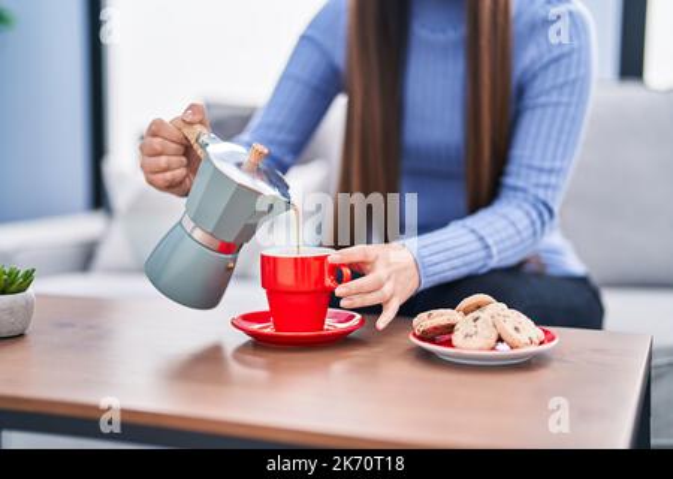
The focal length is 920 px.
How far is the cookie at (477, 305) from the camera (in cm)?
94.7
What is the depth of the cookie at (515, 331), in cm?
87.5
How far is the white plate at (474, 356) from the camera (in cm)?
85.2
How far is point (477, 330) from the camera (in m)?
0.87
